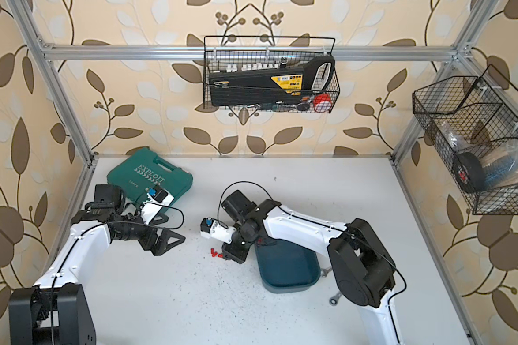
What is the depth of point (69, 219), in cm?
111.2
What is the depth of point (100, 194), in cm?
70.6
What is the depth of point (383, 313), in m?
0.578
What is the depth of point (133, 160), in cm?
115.6
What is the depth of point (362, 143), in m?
1.210
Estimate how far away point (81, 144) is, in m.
1.204
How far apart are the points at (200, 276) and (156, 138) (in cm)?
54.6
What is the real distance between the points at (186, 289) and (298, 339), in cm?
32.5
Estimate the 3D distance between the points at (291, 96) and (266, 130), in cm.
30.9
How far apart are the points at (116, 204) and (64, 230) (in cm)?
47.3
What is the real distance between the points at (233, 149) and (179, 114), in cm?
24.9
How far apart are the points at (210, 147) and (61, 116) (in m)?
0.524
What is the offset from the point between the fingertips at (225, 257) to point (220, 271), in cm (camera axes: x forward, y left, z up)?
-0.6, 1.4, -4.0
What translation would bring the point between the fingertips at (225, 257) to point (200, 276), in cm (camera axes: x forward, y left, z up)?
-1.1, 7.1, -5.2
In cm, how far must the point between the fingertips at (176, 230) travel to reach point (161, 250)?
10.2
